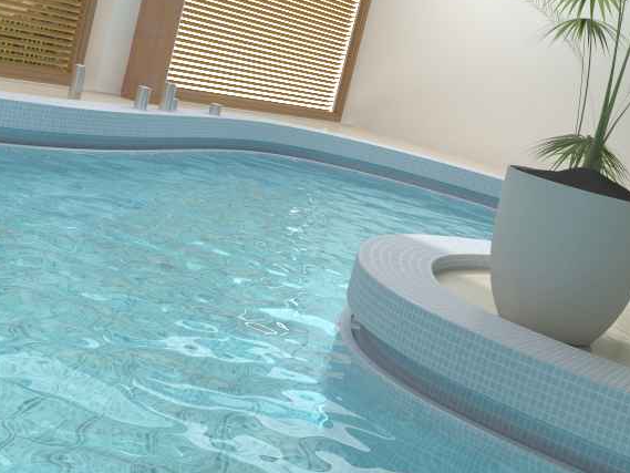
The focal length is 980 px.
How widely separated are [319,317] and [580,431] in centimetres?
147

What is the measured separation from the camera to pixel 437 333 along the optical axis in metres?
3.73

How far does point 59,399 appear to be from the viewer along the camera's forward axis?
2.93 m

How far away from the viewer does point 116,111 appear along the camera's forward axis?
7.73m

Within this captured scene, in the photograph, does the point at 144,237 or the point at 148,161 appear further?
the point at 148,161

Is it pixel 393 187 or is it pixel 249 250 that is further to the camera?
pixel 393 187

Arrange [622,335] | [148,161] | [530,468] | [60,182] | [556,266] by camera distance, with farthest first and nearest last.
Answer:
1. [148,161]
2. [60,182]
3. [622,335]
4. [556,266]
5. [530,468]

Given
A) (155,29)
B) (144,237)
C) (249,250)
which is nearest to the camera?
(144,237)

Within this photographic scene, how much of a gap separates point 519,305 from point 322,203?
4016 mm

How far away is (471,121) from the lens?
13.2 metres

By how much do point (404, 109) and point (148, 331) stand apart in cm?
1038

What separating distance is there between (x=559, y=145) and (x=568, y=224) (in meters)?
0.93

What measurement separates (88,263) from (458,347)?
1771 millimetres

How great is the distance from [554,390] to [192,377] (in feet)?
4.09

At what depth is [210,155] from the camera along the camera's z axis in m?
9.14

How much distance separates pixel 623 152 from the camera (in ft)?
40.1

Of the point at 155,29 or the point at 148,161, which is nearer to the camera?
the point at 148,161

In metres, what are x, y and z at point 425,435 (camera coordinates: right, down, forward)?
(0.38, 0.68, 3.44)

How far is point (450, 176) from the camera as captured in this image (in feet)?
35.3

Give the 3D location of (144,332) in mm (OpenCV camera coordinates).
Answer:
(-644, 362, 3718)

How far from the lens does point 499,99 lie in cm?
1301

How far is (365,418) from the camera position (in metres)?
3.45

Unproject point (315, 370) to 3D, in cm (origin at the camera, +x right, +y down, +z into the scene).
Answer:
(0, 51, 381)
